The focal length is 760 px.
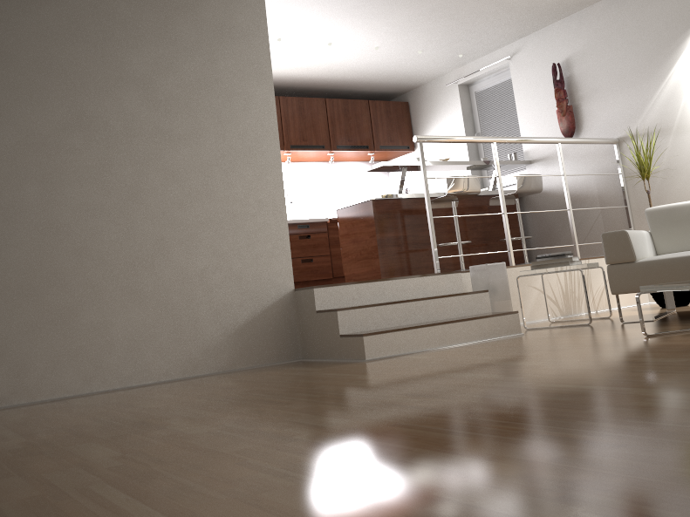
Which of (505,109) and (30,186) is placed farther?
(505,109)

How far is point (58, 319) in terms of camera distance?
425 centimetres

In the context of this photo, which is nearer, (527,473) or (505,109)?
(527,473)

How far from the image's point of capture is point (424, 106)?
30.4ft

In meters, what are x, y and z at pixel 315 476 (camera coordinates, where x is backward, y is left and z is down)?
(-1.73, 0.06, 0.46)

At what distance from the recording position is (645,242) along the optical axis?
16.7 ft

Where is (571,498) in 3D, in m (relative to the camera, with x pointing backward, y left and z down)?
(-1.35, -0.38, 0.40)

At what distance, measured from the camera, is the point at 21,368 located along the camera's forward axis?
4.13 m

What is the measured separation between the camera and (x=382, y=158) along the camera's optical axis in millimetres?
9732

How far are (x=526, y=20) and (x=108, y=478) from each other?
6452mm

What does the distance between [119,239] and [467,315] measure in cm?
227

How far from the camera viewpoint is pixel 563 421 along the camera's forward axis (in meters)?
2.02

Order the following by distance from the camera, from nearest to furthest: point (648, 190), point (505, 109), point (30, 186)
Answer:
1. point (30, 186)
2. point (648, 190)
3. point (505, 109)

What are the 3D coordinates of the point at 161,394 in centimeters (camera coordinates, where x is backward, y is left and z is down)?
(-386, 90, 66)

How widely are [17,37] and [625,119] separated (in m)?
5.15

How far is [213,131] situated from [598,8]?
4162 mm

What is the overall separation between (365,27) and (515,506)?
614 cm

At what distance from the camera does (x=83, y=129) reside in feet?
14.4

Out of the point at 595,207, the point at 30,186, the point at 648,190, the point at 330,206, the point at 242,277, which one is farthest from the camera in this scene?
the point at 330,206

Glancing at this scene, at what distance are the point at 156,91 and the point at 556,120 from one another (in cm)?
438

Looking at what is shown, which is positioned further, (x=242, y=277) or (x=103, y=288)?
(x=242, y=277)

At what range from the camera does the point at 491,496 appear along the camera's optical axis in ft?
4.65

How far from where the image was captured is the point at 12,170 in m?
4.18
